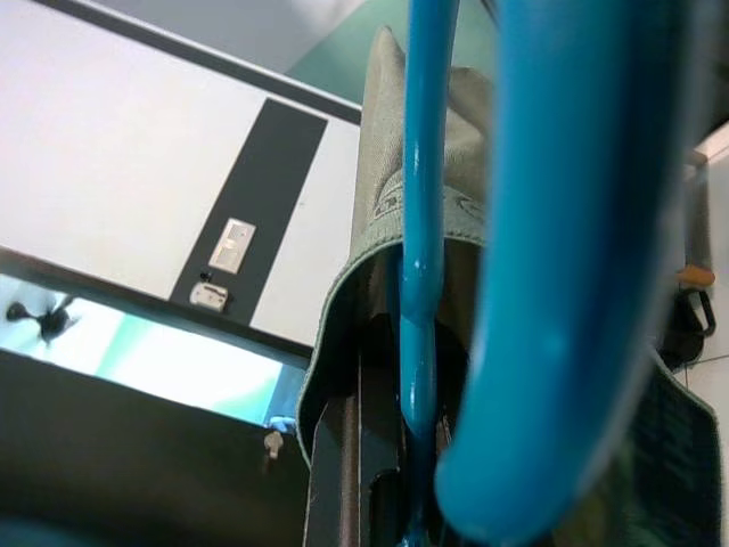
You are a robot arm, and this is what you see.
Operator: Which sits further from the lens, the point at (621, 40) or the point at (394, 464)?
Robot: the point at (394, 464)
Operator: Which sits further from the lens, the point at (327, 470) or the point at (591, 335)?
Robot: the point at (327, 470)
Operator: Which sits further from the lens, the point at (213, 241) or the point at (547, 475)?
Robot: the point at (213, 241)
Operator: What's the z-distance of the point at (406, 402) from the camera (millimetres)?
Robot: around 66 mm
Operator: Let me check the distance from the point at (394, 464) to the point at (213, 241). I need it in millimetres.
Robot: around 1239 mm
